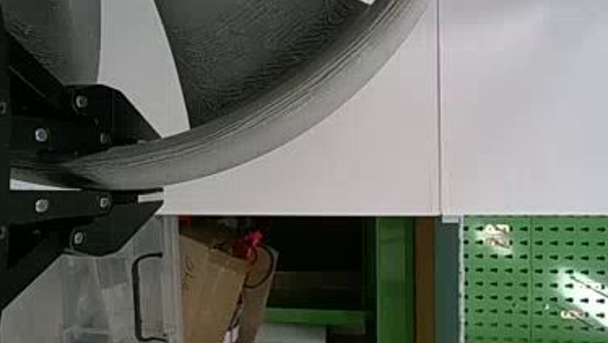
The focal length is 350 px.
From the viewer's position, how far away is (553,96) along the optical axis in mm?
397

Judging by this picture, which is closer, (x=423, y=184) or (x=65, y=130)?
(x=65, y=130)

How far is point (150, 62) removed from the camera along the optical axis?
18.19 inches

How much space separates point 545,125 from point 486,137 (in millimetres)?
65

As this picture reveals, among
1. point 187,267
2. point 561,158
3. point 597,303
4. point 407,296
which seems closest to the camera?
point 561,158

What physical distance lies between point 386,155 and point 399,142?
22 millimetres

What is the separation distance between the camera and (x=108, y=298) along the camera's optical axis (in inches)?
30.57

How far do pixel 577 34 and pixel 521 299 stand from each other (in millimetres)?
1114

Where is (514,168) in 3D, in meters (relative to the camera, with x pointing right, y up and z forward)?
(0.244, 0.004, 0.404)

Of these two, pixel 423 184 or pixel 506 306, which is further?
pixel 506 306

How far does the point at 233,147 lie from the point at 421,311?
0.483 metres

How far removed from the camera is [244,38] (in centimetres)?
12.7

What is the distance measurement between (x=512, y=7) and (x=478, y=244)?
1016 mm

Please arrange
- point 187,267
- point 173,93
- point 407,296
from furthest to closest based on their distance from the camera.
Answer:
point 187,267 → point 407,296 → point 173,93

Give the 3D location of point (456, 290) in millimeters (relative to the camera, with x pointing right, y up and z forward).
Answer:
(184, -144, 423)

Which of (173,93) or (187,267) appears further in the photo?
(187,267)

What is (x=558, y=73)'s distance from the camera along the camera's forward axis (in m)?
0.396

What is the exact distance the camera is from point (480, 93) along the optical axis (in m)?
0.408

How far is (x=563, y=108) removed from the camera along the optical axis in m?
0.396

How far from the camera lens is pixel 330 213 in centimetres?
43.3

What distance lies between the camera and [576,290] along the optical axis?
3.898ft

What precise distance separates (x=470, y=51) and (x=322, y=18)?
352 millimetres

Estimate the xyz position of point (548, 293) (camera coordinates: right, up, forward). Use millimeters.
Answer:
(845, -422, 1201)
